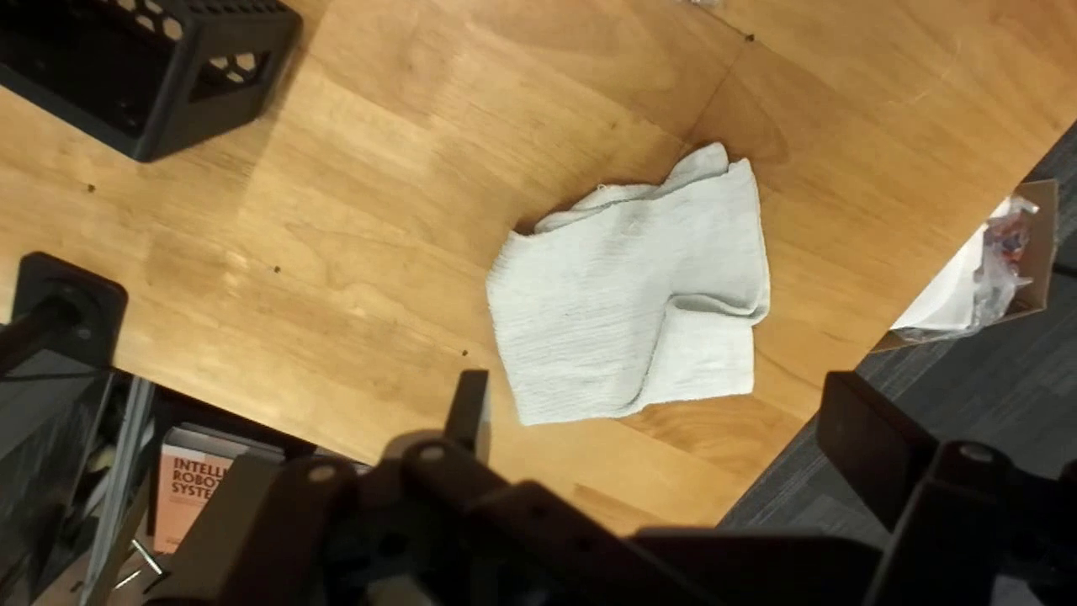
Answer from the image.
In camera coordinates, the white cloth seen at (629, 291) has a depth of 18.4 inches.
Side to side, the width of the white cloth seen at (629, 291) is about 8.1 inches.
